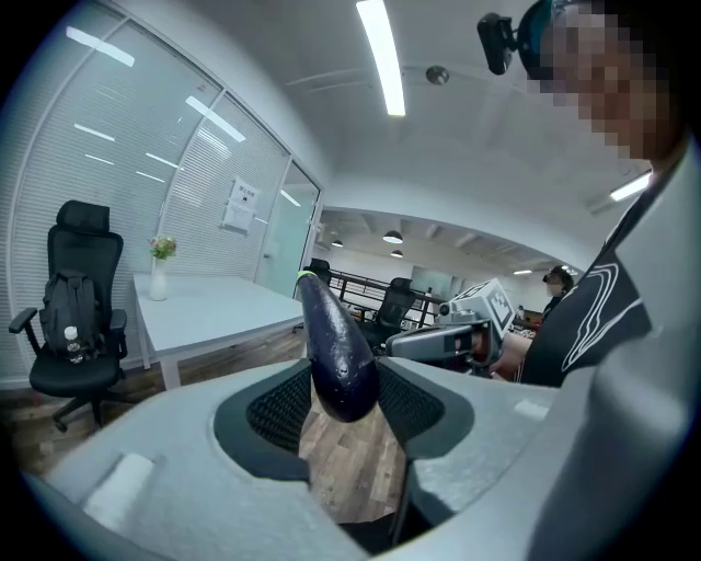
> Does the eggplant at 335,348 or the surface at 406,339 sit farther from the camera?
the surface at 406,339
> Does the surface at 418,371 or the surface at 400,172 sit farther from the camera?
the surface at 400,172
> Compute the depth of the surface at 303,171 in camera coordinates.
about 2.15 meters
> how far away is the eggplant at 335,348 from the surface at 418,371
about 0.05 meters
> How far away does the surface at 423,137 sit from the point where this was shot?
about 2.37 meters
